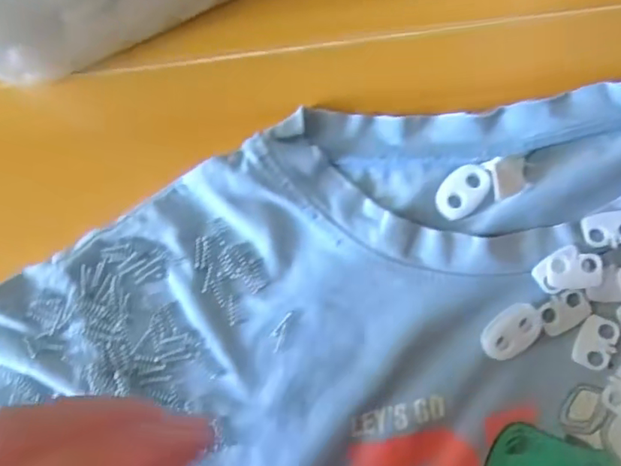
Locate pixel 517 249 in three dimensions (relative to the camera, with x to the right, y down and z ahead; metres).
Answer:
(0.074, 0.006, 0.192)

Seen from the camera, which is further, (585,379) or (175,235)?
(175,235)

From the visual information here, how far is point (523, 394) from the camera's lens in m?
0.191

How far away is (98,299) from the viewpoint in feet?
0.720

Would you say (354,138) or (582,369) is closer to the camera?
(582,369)

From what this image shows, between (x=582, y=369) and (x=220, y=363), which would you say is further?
(x=220, y=363)

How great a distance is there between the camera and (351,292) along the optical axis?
8.04 inches

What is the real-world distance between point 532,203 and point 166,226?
0.138 meters

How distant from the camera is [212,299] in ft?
0.696

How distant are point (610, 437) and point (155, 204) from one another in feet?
0.611

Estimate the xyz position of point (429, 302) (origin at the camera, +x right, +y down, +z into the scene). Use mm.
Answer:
(43, 25, 199)

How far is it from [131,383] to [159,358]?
0.013m

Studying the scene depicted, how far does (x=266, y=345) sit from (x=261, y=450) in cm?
3.8

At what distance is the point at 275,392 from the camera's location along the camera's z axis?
20.5 cm

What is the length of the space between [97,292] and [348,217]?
0.334ft

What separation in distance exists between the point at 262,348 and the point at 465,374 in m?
0.076

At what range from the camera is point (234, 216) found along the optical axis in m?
0.213

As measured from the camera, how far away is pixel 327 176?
0.693 feet

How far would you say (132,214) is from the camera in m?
0.219

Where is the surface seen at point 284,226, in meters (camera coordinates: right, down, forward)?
(-0.010, -0.002, 0.210)

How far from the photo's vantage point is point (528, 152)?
0.654 feet
